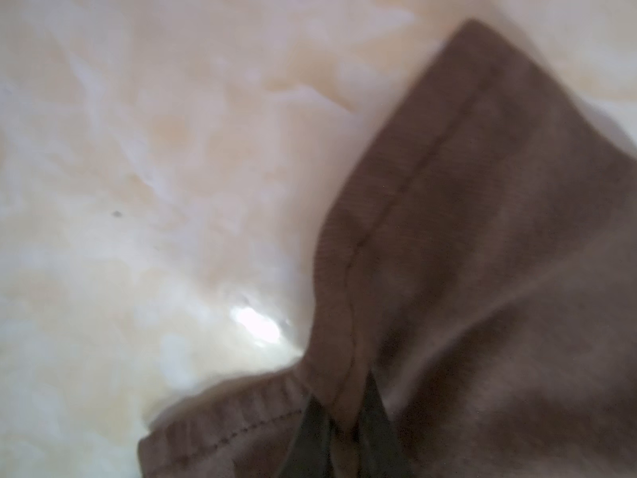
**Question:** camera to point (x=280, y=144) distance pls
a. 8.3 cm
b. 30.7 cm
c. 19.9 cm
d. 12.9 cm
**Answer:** a. 8.3 cm

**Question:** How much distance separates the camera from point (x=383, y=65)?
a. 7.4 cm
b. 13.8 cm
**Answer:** a. 7.4 cm

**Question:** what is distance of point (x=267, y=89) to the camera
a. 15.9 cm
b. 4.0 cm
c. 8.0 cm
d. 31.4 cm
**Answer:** c. 8.0 cm

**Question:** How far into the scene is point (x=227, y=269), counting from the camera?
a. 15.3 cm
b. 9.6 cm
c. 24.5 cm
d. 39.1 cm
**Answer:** b. 9.6 cm

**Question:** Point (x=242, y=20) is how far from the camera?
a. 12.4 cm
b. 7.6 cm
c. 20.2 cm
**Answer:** b. 7.6 cm

